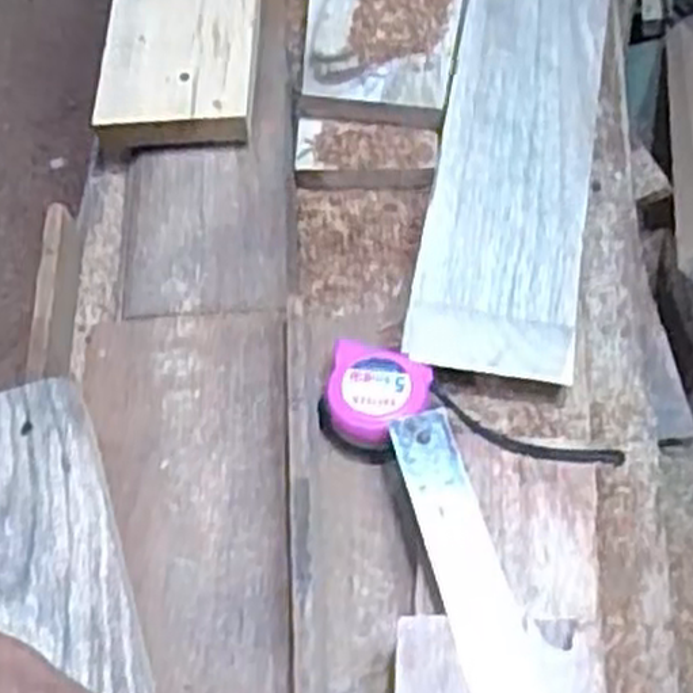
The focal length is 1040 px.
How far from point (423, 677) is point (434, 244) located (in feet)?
0.899

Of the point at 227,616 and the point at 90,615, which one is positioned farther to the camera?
the point at 227,616

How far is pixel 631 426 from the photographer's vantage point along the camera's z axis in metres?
0.699

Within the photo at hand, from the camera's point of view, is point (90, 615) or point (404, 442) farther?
point (404, 442)

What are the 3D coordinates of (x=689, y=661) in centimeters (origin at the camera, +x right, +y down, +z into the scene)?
(24.5, 22.3, 75.7)

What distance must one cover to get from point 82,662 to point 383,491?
226 mm

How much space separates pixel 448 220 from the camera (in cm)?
70.2

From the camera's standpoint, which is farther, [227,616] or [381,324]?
[381,324]

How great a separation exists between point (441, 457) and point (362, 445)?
0.222ft

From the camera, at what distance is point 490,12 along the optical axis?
31.80 inches

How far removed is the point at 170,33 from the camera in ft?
2.400

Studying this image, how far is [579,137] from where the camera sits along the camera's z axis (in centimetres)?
74.5

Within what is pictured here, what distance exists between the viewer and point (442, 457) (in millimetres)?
628

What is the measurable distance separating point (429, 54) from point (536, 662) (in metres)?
0.451

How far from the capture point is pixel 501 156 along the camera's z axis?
739 mm

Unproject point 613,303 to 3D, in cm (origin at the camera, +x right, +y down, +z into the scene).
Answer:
(19.4, -3.2, 75.4)

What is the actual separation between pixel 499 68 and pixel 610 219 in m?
0.143

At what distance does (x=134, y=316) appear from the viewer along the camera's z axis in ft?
2.208

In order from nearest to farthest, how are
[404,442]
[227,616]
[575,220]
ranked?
[227,616] < [404,442] < [575,220]

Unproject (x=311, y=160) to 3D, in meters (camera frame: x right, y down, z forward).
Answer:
(-0.027, -0.140, 0.771)

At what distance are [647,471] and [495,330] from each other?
0.139 metres

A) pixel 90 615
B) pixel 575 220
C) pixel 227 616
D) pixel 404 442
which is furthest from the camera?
pixel 575 220

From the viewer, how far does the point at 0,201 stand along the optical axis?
156.2cm
